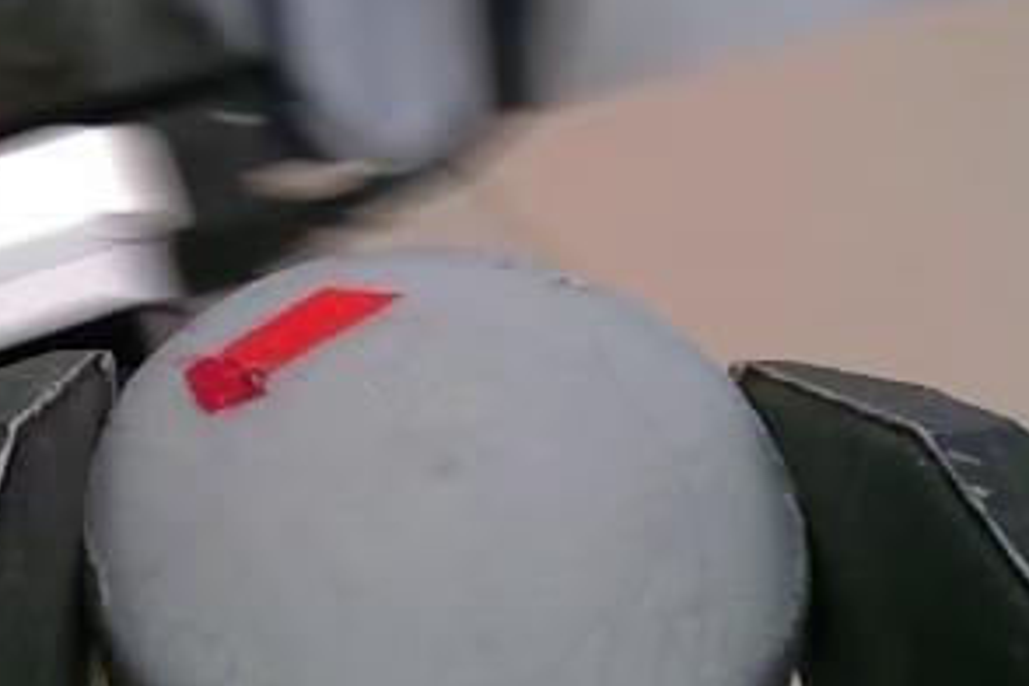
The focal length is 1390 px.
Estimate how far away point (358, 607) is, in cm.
8.2
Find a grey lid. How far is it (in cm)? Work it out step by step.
Position in the image: (439, 589)
Opposite edges: (96, 579), (806, 579)
Apparent size = 806 - 96 = 710 px
Actual size ~ 4.4 cm
Depth = focal length * actual size / apparent size = 1390 * 4.4 / 710 = 8.6 cm
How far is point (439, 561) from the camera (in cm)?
8.4
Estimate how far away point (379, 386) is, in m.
0.095
